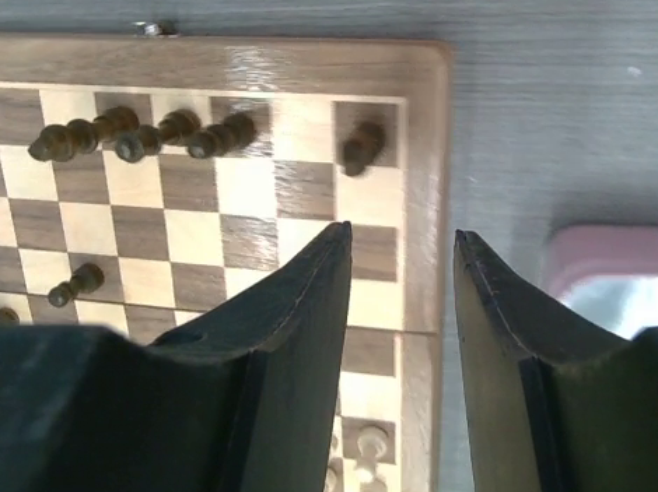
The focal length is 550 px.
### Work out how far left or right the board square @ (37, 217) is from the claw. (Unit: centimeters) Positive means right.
-20.0

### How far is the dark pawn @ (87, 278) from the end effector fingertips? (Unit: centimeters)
22.3

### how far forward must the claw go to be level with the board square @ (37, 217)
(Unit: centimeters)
8.7

